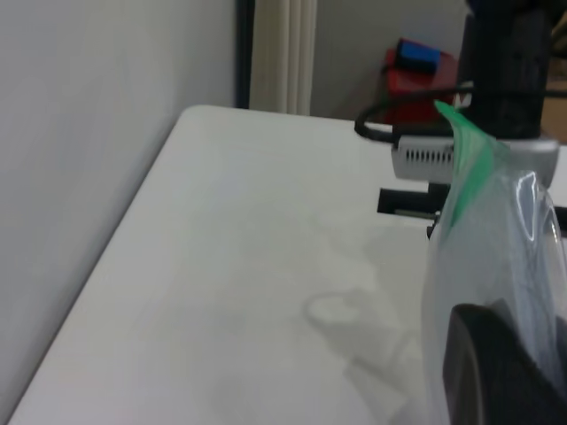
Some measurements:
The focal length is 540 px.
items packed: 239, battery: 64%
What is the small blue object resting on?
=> The small blue object is on a red object.
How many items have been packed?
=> 239 items have been packed.
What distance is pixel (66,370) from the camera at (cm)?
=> 42.2 cm
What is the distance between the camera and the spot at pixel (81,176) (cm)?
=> 47.2 cm
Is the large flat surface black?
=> No, the large flat surface is white.
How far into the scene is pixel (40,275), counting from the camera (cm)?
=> 42.5 cm
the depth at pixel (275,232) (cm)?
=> 57.2 cm
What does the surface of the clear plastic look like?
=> Shiny and wrinkled
